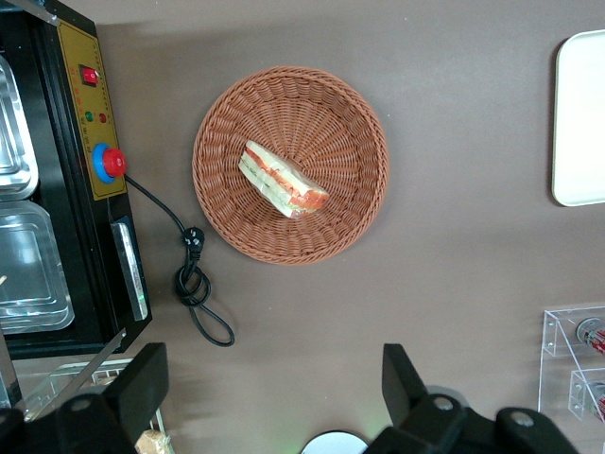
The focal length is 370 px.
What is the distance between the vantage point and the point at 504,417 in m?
0.10

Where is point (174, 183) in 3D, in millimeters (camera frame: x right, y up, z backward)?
(-216, 81, -604)

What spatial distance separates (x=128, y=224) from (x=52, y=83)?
0.21 m

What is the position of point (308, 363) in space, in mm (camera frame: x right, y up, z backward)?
(7, -247, -686)

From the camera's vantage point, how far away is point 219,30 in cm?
55.0

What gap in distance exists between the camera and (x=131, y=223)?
606 millimetres

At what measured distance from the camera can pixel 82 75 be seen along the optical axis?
483mm

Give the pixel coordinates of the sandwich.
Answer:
[282,181]

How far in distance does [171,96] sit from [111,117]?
96 millimetres

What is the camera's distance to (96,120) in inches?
20.14

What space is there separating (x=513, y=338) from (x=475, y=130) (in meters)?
0.39

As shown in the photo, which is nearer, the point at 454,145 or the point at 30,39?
the point at 30,39

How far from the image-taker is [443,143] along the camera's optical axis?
1.938 ft

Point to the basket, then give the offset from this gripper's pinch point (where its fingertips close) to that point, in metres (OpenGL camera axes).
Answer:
(331,105), offset (0.052, 0.243, -0.389)

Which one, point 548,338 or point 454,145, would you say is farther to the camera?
point 548,338

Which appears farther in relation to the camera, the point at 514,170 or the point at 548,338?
the point at 548,338

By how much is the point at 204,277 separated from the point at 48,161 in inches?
11.27

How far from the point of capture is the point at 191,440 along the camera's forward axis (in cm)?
72.7

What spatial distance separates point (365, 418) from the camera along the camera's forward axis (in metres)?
0.72
